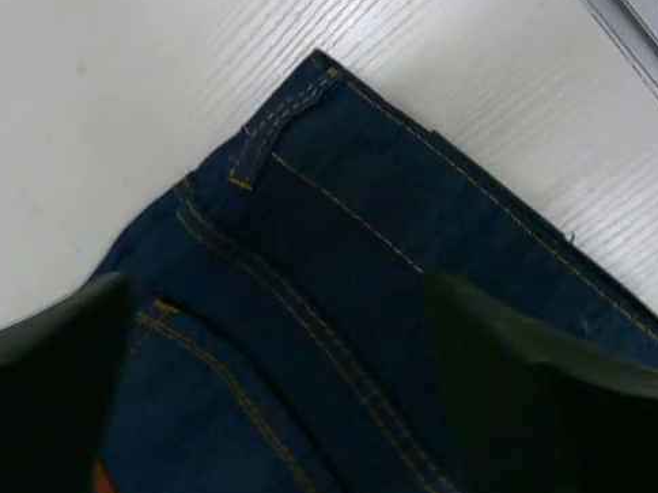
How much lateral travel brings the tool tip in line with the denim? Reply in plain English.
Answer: Probably 3mm left.
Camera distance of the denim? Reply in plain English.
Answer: It's roughly 232mm from the lens.
